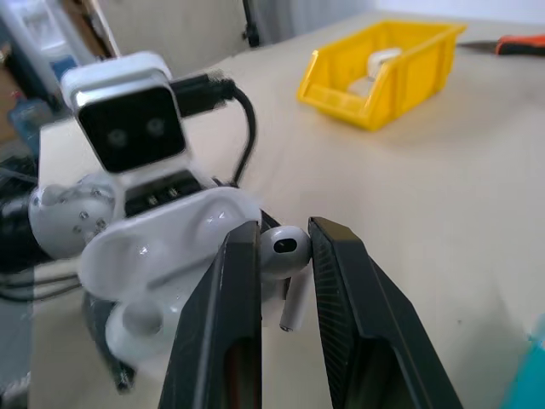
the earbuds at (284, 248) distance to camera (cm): 10
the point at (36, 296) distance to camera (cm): 29
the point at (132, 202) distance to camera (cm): 17
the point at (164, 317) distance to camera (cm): 11
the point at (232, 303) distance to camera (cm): 6
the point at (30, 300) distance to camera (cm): 28
